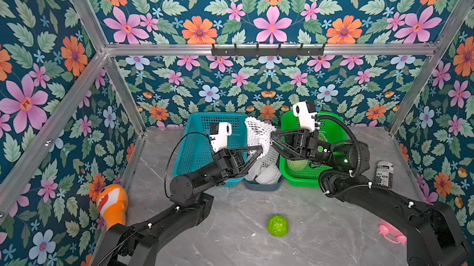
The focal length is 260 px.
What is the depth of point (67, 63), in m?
0.791
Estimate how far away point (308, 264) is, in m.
0.847
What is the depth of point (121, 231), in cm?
46.6
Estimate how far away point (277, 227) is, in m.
0.865
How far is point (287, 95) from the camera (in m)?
1.136
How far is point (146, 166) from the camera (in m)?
1.097
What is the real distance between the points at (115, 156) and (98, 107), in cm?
21.5
